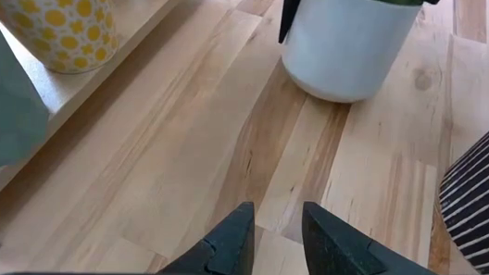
Does the yellow-dotted mug lie left or right of the jaws? Answer in a sentence. -> To bring the tool in line with the yellow-dotted mug, nudge it left.
how far is the yellow-dotted mug in front of gripper along the direction its pointing
Answer in a sentence. -> The forward distance from the fingertips along the tool axis to the yellow-dotted mug is 0.121 m.
According to the camera on the gripper, do we move up or down to point at the yellow-dotted mug? Answer in a sentence. -> To be aimed dead at the yellow-dotted mug, I should move in my camera view up.
